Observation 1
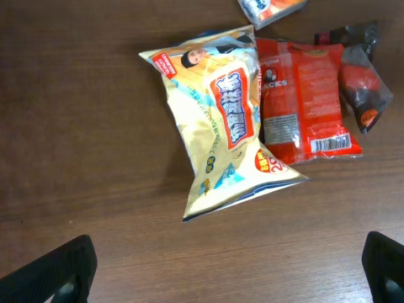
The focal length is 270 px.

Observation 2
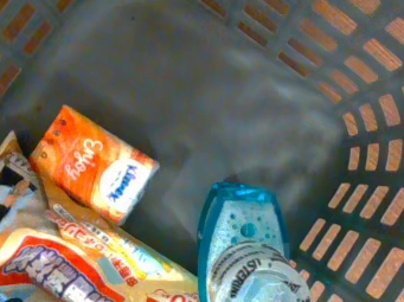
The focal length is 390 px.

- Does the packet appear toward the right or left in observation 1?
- right
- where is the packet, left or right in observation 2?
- left
